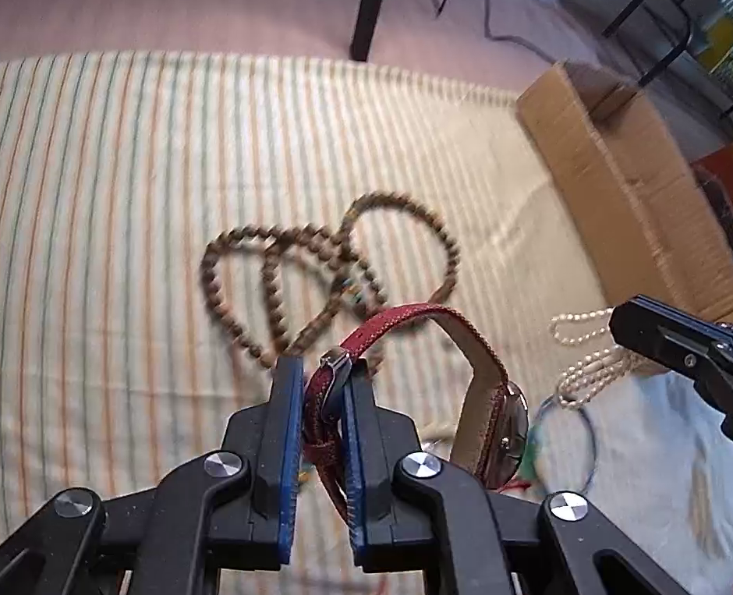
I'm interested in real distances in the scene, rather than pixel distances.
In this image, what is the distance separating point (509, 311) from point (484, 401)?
174 mm

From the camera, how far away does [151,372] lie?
0.613ft

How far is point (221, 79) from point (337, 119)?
0.253 ft

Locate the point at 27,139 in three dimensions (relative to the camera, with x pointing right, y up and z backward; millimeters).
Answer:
(-172, 78, -191)

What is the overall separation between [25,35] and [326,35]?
22.0cm

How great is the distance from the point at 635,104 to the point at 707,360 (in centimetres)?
39.6

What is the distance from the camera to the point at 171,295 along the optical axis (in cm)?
20.2

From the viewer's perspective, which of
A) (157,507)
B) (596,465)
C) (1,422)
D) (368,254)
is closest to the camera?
(157,507)

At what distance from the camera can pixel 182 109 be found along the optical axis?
0.240m

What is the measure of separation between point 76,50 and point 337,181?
182 mm

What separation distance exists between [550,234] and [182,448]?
0.928ft

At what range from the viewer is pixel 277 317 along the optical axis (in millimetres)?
220

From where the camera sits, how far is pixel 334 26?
1.100 feet

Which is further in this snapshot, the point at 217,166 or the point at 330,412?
the point at 217,166

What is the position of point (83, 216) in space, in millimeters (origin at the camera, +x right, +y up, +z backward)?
(-131, 36, -194)

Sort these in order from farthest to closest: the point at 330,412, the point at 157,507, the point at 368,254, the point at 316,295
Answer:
the point at 368,254 > the point at 316,295 > the point at 330,412 > the point at 157,507

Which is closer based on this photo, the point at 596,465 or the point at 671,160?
the point at 596,465

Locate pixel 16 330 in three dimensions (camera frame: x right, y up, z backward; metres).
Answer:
(-0.146, -0.018, -0.164)

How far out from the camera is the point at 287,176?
254 mm

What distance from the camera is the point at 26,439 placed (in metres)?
0.151

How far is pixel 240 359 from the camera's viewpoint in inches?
8.14

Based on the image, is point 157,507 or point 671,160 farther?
point 671,160

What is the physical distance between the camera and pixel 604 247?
0.330 meters
